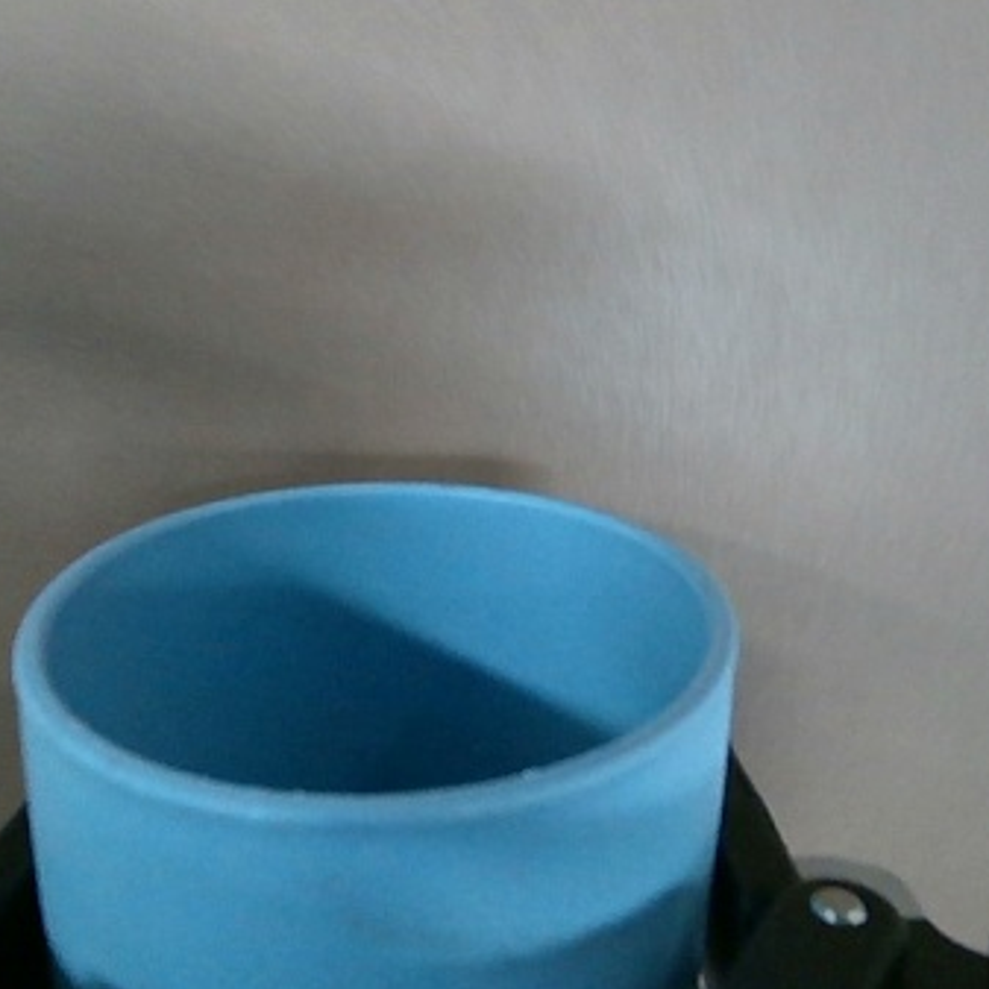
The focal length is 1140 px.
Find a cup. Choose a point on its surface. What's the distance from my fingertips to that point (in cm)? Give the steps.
Where the fingertips would meet: pixel (402, 779), depth ≈ 16.4 cm
Cup: pixel (382, 743), depth ≈ 16.1 cm
Forward = object depth − fingertip depth = 16.1 − 16.4 = -0.3 cm
Right of the fingertips ≈ -0.3 cm
Down from the fingertips ≈ -0.6 cm
Straight-line distance = √(forward² + right² + down²) = √((-0.3)² + (-0.3)² + (-0.6)²) = 0.7 cm
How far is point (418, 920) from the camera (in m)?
0.095
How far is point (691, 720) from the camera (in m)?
0.105
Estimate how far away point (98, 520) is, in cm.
17.3
